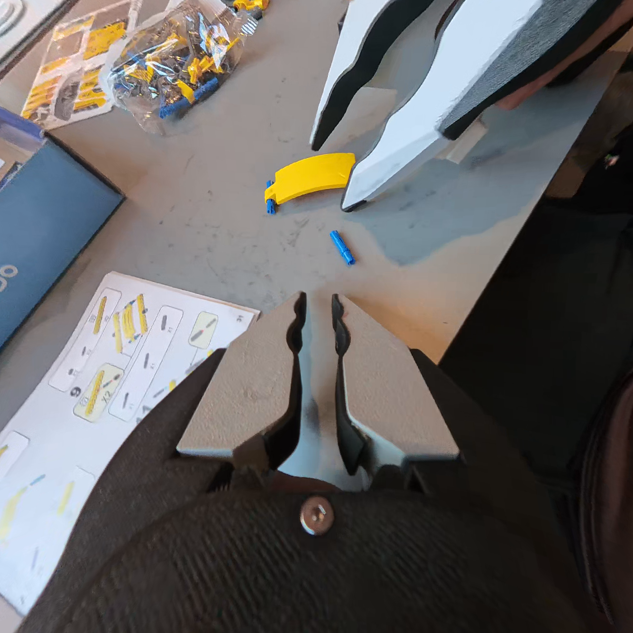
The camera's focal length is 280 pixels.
Depth of the spot at 513,289 from the viewer (centimetres)?
Answer: 22.3 centimetres
what is distance of the spot at 143,389 to the camera
I need it in centimetres.
Answer: 16.4 centimetres
Please report the distance between the lens and the spot at 391,173. I need it in centimetres.
Answer: 13.7 centimetres
Where along the depth axis is the spot at 619,156, counting from the camera (centimetres)?
Answer: 59.9 centimetres
Which is farther from the spot the photo was taken from, the spot at 352,287 or the spot at 85,83?
Answer: The spot at 85,83
